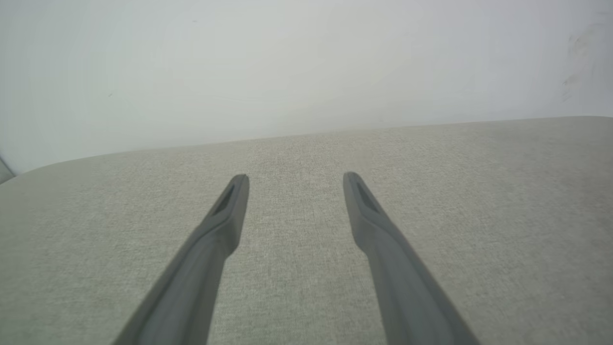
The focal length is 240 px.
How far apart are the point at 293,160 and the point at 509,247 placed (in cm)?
21.7

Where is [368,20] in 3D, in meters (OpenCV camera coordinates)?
(0.117, -0.288, 0.433)

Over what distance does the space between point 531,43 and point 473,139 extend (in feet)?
1.258

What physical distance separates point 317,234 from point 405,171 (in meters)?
0.129

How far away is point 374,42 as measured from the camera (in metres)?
0.455

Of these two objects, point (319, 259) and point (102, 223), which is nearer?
point (319, 259)

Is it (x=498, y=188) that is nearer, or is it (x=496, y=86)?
(x=498, y=188)

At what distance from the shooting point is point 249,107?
20.07 inches

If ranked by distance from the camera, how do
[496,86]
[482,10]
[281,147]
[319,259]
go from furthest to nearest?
[496,86], [482,10], [281,147], [319,259]

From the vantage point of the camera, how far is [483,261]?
164mm

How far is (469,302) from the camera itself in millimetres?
143

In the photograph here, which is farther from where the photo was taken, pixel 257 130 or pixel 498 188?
pixel 257 130

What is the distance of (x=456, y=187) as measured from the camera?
0.230m

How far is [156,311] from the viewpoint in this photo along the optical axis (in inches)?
2.31

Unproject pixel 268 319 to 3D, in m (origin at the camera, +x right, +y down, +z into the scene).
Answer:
(-0.022, 0.087, 0.143)

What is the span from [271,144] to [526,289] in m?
0.299

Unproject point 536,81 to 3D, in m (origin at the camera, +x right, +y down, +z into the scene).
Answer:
(0.543, -0.215, 0.523)

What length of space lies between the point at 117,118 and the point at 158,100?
10.8cm

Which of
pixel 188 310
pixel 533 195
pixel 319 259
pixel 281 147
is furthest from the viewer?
pixel 281 147

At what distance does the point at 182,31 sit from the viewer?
424 millimetres

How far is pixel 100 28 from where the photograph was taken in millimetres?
412

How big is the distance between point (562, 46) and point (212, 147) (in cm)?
76.7

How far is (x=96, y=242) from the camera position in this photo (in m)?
0.197
